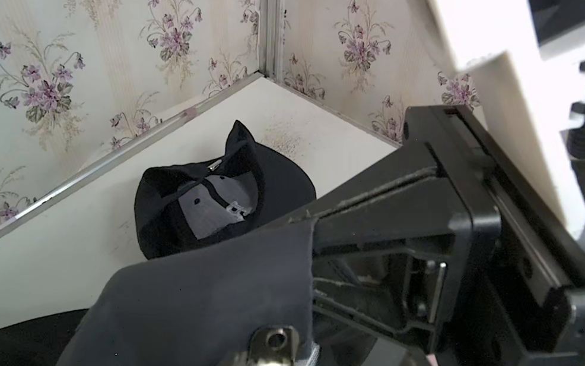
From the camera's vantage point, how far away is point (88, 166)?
26.75 inches

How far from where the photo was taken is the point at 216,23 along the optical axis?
75.4 centimetres

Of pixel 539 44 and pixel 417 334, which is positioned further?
pixel 417 334

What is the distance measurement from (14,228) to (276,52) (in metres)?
0.56

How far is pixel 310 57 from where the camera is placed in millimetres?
846

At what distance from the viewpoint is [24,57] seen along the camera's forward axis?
1.750 feet

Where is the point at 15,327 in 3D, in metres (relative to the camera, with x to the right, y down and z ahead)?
(-0.283, 0.136, 0.456)

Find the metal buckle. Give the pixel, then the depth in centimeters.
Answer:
(274, 353), 12.6 centimeters

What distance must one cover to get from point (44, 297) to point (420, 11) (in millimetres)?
555

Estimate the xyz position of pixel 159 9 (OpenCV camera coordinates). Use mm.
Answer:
(-214, -267, 649)

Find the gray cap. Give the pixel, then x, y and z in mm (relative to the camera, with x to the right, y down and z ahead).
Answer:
[183,314], at (-34, 38, 133)

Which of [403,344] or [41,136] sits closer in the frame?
[403,344]

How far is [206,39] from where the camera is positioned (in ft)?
2.49

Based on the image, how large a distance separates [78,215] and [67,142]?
0.12 meters

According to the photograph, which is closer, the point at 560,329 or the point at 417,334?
the point at 560,329

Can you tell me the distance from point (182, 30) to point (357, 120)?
39.0 cm

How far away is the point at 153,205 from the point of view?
0.52m

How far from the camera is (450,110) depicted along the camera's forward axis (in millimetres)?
167

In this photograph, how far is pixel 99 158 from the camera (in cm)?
69.2
